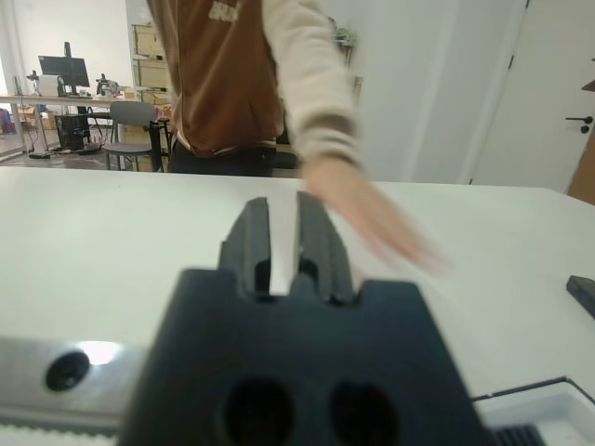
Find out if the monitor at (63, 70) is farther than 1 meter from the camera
Yes.
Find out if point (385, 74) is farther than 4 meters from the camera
No.
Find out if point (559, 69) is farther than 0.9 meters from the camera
Yes.
